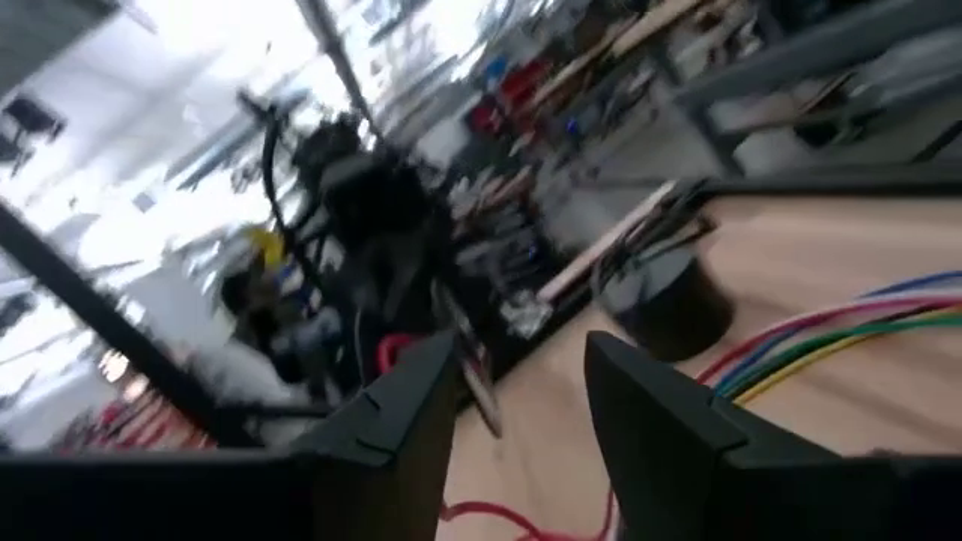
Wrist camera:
**so is the small black spool left of the tool tip or what
A: No B: Yes**
A

**Distance of the small black spool from the lens?
A: 72.1 cm B: 42.9 cm**
B

